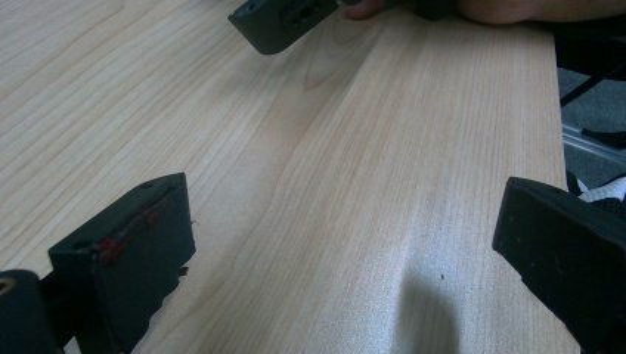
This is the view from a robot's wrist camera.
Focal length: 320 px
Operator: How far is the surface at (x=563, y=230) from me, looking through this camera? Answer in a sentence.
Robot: The range from the camera to the surface at (x=563, y=230) is 3 inches.
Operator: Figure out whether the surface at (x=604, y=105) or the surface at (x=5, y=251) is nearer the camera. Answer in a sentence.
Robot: Comparing how far the surface at (x=5, y=251) and the surface at (x=604, y=105) are from the camera, the nearer is the surface at (x=5, y=251).
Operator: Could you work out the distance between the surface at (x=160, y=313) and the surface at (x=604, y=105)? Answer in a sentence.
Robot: Between the surface at (x=160, y=313) and the surface at (x=604, y=105), the distance is 59 inches.
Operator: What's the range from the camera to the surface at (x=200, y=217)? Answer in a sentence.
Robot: Looking through the camera, the surface at (x=200, y=217) is about 5 inches away.
